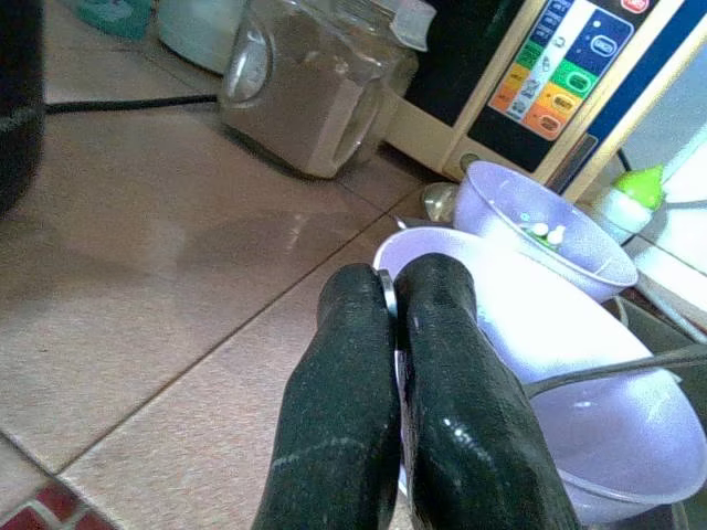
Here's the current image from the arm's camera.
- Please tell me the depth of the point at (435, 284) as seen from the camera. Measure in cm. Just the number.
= 8.6
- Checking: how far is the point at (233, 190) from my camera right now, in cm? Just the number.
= 29.2
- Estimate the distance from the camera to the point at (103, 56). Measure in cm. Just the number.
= 36.0
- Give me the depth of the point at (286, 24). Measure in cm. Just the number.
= 28.3
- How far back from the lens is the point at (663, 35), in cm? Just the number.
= 32.4
